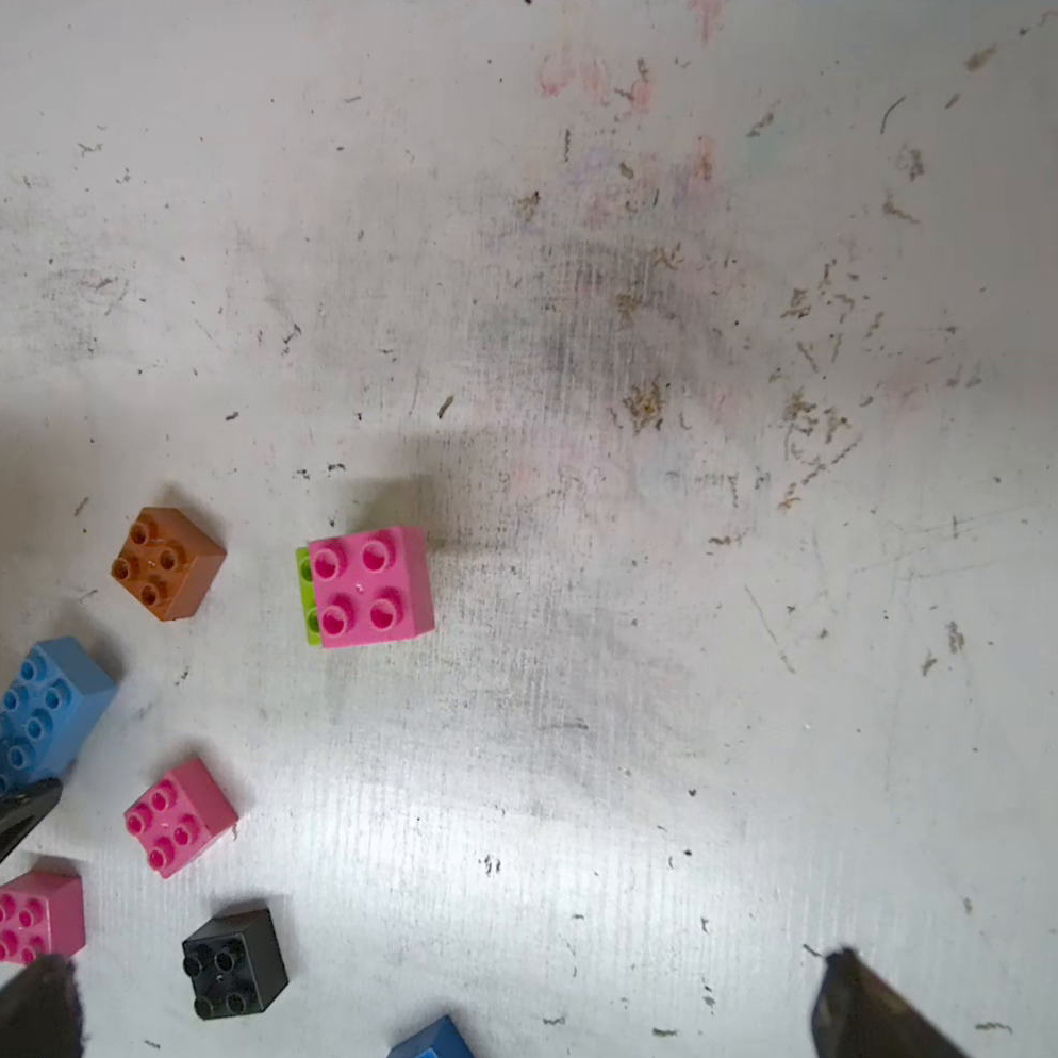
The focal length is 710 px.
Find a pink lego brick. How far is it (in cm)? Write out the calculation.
Pixel: (375, 600)
Edge pixels: (316, 594), (428, 580)
Span in the image = sqrt((428 - 316)**2 + (594 - 580)**2) = 113 px
Actual span ~ 3.5 cm
Depth = focal length * actual span / span in the image = 710 * 3.5 / 113 = 22.0 cm
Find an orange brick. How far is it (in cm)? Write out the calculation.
Pixel: (168, 561)
Edge pixels: (129, 530), (203, 594)
Span in the image = sqrt((203 - 129)**2 + (594 - 530)**2) = 98 px
Actual span ~ 3.8 cm
Depth = focal length * actual span / span in the image = 710 * 3.8 / 98 = 27.5 cm
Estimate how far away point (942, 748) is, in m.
0.226
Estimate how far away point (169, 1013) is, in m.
0.320
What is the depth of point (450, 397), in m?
0.265
